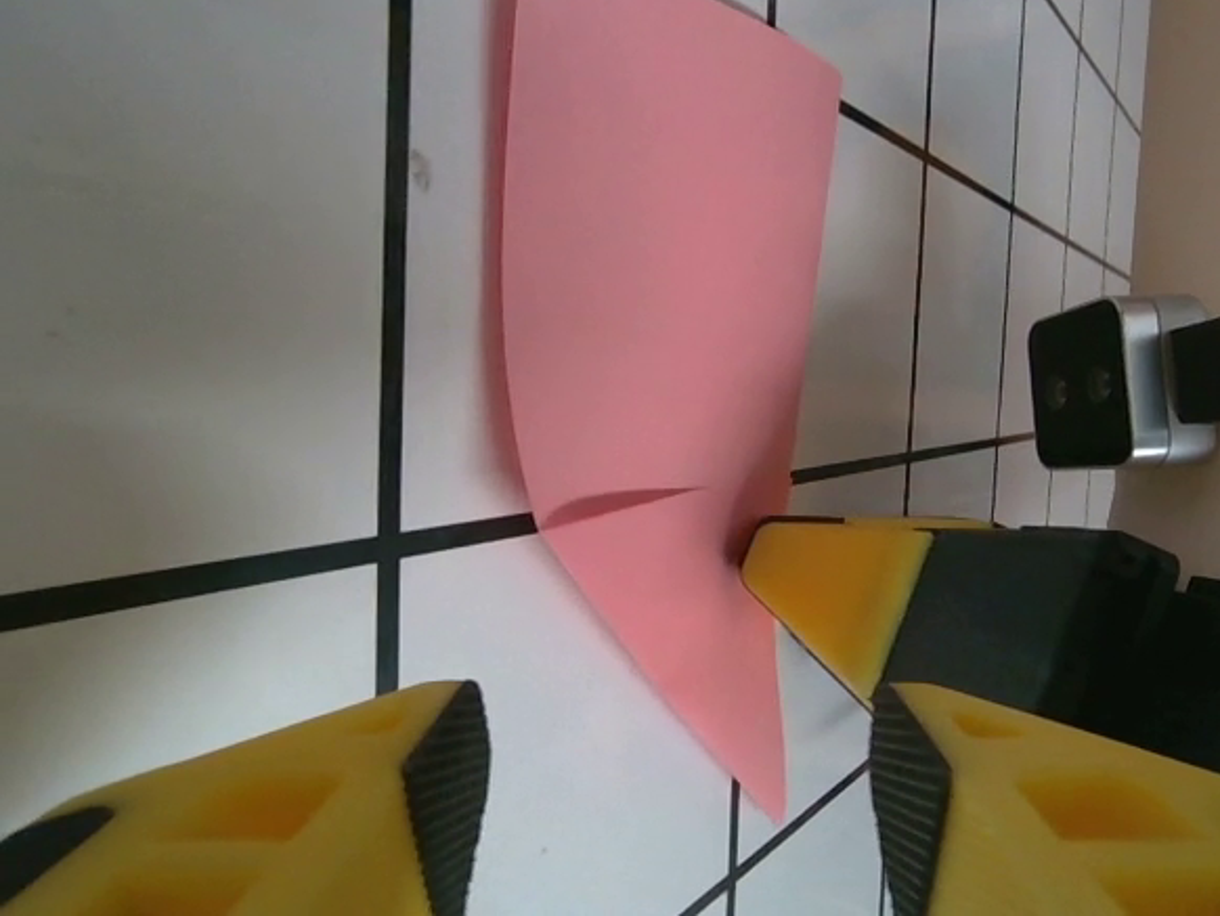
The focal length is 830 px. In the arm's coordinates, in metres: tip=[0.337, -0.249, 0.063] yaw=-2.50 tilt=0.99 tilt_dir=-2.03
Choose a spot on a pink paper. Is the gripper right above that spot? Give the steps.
Pink paper: at (673, 120)
Going straight down, the gripper lands at: (395, 628)
Gap right in the picture ~ 0.065 m
Gap up in the picture ~ 0.089 m
Picture right, in the arm's axes = (cos(yaw), sin(yaw)) = (cos(-2.50), sin(-2.50)) = (-0.801, -0.598)
Picture up, in the arm's axes = (-sin(yaw), cos(yaw)) = (0.598, -0.801)
Move = gap right * picture right + gap up * picture up = 0.065 * (-0.801, -0.598) + 0.089 * (0.598, -0.801) = (0.001, -0.110) m
New position = tip + move = (0.337, -0.249) + (0.001, -0.110) = (0.338, -0.359) m
Distance to move = sqrt(0.001**2 + (-0.110)**2) = 0.110 m
Lined up (within 0.02 m)? 0.110 >= 0.02, so no
